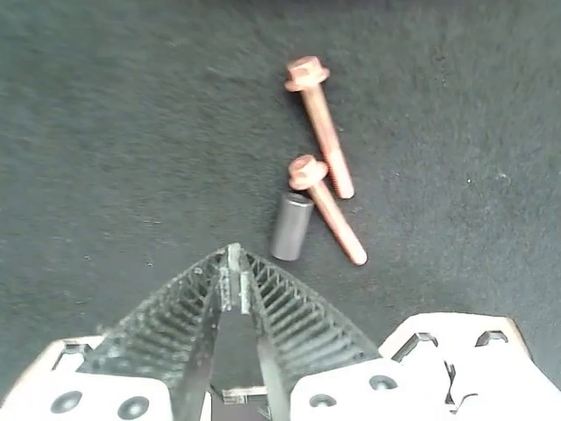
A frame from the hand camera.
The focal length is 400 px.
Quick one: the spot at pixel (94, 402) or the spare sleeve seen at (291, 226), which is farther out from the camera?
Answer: the spare sleeve seen at (291, 226)
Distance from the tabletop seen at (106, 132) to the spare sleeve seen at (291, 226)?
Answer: 10.2 cm
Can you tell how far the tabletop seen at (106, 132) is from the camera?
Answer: 19.0 cm
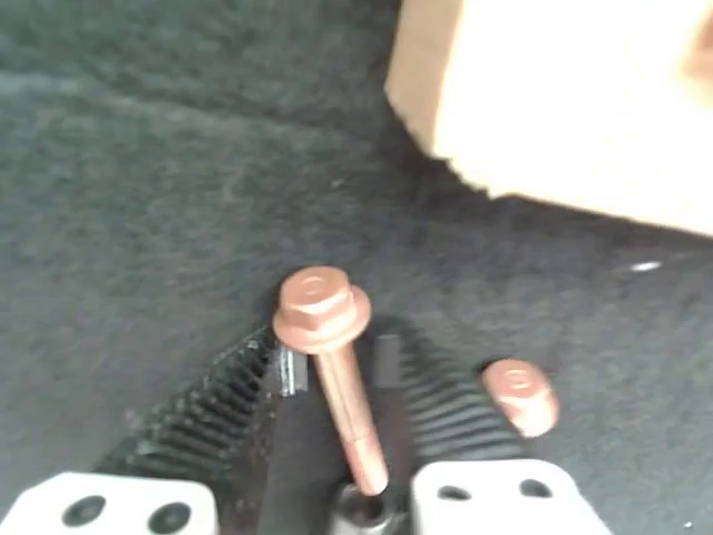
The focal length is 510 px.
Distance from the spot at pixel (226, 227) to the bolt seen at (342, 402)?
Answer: 4.5 cm
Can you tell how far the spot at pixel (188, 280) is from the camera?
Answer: 10.2 cm
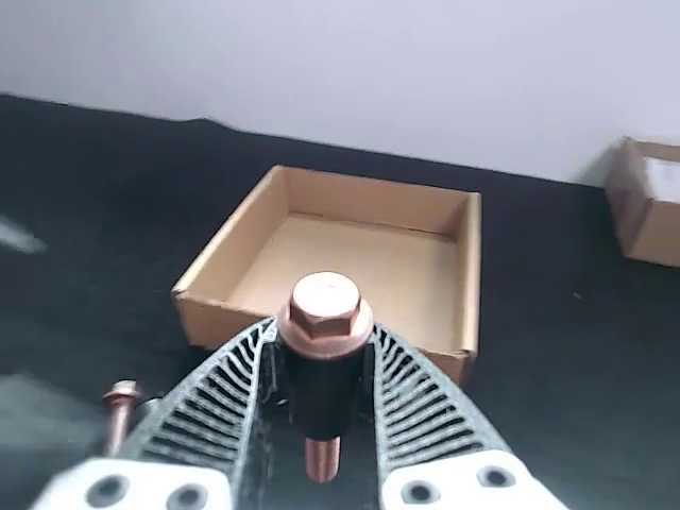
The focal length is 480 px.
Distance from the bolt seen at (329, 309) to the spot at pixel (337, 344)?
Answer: 0.9 cm
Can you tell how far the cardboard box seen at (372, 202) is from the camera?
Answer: 36.9 cm
